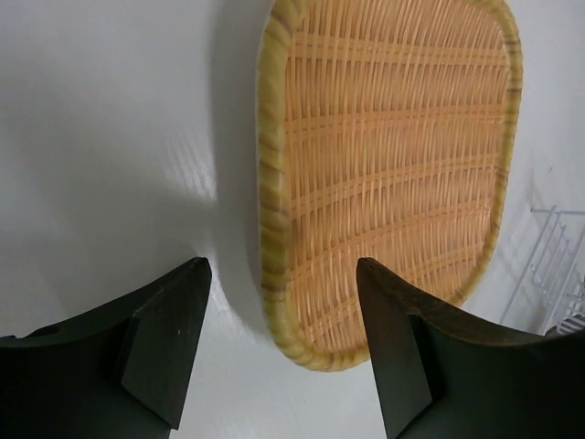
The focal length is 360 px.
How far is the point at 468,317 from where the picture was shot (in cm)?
8.3

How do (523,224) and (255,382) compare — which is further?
(523,224)

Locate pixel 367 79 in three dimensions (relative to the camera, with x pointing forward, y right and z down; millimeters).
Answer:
(172, 35, -70)

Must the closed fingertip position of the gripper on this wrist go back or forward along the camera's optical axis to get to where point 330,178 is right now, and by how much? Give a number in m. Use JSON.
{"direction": "forward", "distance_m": 0.020}

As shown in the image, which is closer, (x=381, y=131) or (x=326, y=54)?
(x=326, y=54)

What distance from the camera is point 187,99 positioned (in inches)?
5.34

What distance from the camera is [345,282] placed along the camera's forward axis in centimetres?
18.6

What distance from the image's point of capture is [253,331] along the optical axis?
178 mm

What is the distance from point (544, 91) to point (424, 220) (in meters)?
0.20

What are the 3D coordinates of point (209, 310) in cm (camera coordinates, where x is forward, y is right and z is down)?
(16.0, -3.8, 3.8)

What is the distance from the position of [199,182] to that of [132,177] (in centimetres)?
2.6

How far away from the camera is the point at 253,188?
0.16m

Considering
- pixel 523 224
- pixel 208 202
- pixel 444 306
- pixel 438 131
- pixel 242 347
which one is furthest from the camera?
pixel 523 224

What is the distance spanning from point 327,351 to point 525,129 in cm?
26.6

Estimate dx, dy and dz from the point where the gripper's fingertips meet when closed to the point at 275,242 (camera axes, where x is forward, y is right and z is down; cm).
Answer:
(-0.4, -0.2, -0.9)

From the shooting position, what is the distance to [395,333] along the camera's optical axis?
95 millimetres

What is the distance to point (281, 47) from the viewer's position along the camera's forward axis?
0.431ft

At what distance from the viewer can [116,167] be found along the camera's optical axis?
0.414ft

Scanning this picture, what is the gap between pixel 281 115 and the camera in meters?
0.13

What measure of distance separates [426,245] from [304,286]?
0.10 meters

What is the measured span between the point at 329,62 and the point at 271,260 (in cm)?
9.0

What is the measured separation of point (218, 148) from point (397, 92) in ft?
0.33

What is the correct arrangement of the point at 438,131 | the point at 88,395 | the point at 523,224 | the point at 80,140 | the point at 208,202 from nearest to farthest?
the point at 88,395, the point at 80,140, the point at 208,202, the point at 438,131, the point at 523,224

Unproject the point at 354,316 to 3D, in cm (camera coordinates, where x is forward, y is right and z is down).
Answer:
(19.3, 3.2, 5.0)

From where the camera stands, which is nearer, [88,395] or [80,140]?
[88,395]

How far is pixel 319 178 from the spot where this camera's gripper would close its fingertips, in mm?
44

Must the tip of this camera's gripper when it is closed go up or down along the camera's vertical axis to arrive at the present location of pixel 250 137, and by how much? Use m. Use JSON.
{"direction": "up", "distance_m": 0.054}
